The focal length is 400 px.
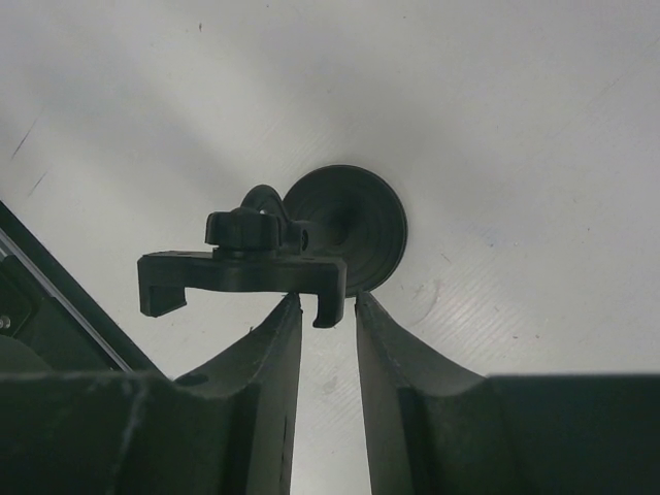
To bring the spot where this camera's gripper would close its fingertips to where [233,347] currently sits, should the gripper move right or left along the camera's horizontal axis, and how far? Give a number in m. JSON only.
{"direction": "left", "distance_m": 0.022}

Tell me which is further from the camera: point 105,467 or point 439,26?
point 439,26

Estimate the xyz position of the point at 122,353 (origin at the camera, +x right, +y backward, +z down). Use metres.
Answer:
(-0.207, -0.396, 0.099)

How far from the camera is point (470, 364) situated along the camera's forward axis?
1.093ft

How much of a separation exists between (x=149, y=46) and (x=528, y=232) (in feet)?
1.22

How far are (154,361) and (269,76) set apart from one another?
0.945 ft

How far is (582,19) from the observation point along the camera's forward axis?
0.982ft

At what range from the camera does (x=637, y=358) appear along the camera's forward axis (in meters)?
0.31

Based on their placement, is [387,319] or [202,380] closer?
[202,380]

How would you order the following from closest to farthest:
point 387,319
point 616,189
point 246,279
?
point 387,319
point 246,279
point 616,189

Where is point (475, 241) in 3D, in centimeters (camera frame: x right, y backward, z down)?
(11.7, -32.6, -0.9)

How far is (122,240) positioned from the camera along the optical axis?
38.8 centimetres

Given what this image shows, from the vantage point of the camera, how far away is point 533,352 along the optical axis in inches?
12.72

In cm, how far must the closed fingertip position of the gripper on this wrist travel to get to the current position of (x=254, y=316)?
23.2

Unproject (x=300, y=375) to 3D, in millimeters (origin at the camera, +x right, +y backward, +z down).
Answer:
(-28, -363, 111)

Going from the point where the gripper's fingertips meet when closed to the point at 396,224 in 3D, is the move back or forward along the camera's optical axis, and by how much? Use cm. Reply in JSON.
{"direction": "forward", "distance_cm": 18.0}

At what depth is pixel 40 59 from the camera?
39.2 cm

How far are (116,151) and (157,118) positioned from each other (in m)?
0.05

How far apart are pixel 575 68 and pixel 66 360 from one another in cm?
53.2

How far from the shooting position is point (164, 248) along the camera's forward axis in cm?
37.9

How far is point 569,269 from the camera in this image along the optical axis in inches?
12.34

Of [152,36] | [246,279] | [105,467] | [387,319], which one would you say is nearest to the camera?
[105,467]

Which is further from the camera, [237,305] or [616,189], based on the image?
[237,305]

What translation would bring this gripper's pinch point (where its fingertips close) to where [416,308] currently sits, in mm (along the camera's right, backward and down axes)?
(73, -189, 29)

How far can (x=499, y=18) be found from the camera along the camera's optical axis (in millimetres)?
310

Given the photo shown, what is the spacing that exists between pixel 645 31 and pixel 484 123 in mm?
125

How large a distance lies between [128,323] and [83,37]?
27.8 cm
